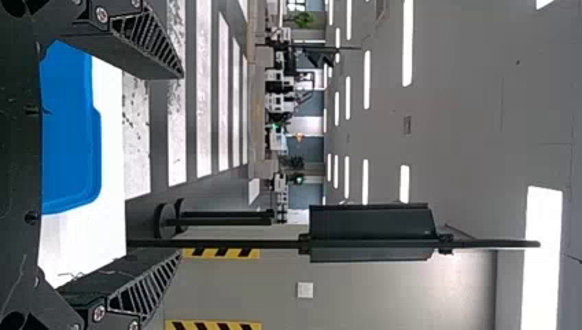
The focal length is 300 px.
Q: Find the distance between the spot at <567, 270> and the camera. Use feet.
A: Depth: 5.7 feet.
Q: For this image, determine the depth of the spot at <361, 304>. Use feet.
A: Roughly 7.9 feet.
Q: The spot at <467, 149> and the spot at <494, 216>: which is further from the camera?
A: The spot at <467, 149> is deeper.
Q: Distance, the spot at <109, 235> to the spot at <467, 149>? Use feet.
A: The distance is about 10.1 feet.
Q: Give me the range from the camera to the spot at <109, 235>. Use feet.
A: About 1.7 feet from the camera.
